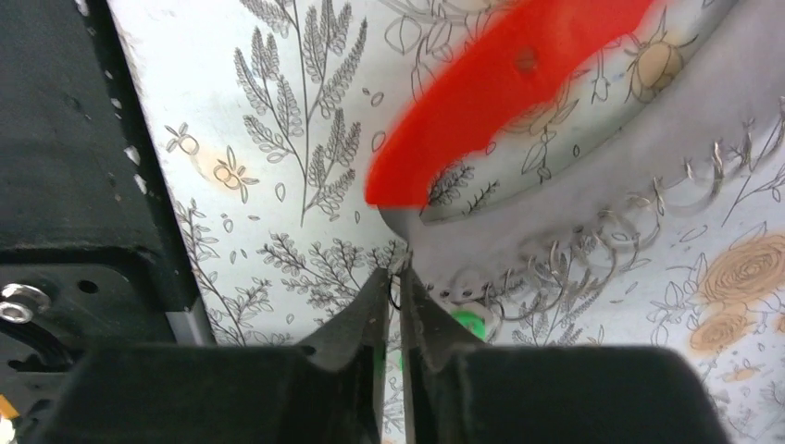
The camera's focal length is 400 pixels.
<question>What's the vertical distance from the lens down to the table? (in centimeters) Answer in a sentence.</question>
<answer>It's 11.9 cm up.</answer>
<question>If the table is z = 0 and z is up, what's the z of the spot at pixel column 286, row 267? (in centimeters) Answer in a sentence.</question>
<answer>Its height is 0.0 cm.</answer>
